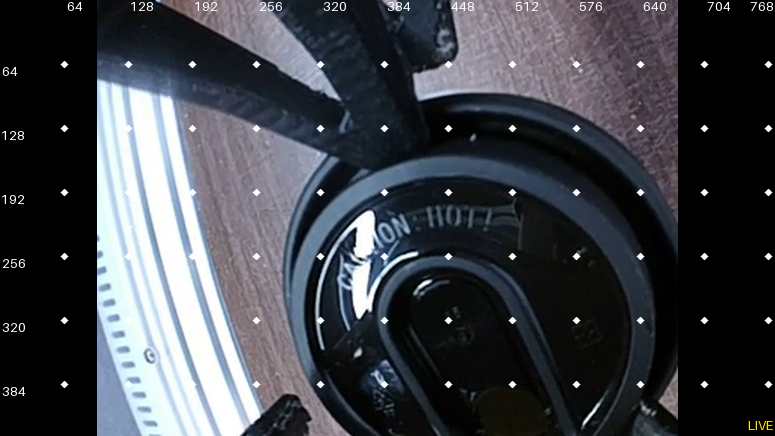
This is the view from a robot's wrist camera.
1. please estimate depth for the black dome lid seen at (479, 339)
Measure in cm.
9.0
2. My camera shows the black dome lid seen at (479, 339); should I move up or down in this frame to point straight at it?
up
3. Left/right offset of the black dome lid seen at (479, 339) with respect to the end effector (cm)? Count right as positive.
+0.3
